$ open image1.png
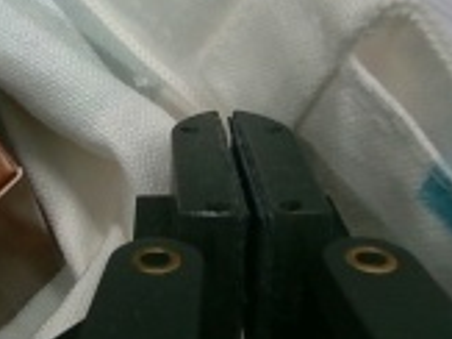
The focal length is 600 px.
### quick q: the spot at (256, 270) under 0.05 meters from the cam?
no

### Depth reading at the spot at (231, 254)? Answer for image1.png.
0.078 meters

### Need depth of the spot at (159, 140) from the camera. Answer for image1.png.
0.098 meters

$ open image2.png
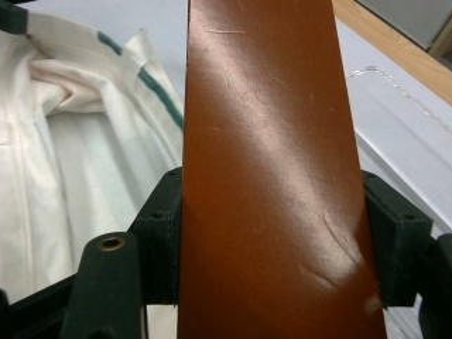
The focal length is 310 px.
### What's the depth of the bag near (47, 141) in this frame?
0.275 meters

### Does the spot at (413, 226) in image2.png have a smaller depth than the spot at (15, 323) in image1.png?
yes

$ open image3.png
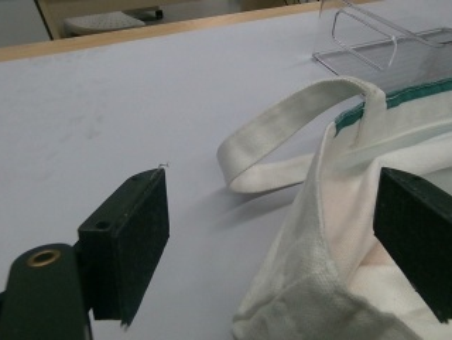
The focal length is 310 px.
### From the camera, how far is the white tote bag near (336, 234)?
0.164 meters

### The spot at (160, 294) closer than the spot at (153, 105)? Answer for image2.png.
yes

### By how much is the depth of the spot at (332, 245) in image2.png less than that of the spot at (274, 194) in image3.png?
0.147 meters

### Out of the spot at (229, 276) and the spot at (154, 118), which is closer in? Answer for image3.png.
the spot at (229, 276)

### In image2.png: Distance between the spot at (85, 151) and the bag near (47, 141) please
0.035 meters

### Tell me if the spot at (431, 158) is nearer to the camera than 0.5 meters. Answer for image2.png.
yes

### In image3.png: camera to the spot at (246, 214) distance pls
0.212 meters

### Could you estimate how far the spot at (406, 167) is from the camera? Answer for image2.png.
0.312 meters

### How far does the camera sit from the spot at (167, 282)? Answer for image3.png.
0.178 meters

